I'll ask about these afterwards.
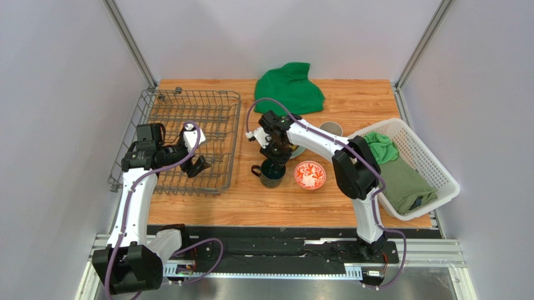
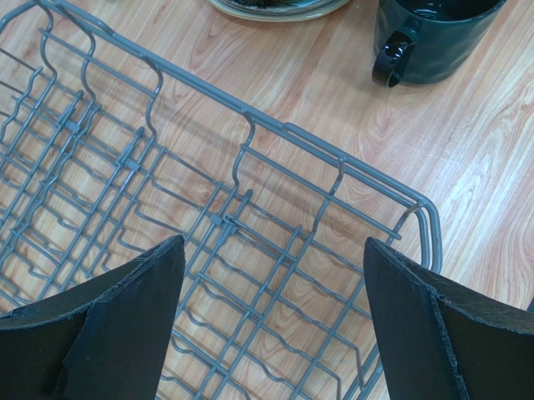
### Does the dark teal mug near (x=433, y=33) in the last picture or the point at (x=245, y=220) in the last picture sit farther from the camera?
the point at (x=245, y=220) in the last picture

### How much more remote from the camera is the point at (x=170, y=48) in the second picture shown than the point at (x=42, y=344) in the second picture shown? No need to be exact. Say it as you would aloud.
thirty-three centimetres

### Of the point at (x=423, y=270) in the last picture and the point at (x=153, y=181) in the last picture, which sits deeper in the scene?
the point at (x=153, y=181) in the last picture

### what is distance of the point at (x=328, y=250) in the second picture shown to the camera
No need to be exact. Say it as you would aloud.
thirty-one centimetres

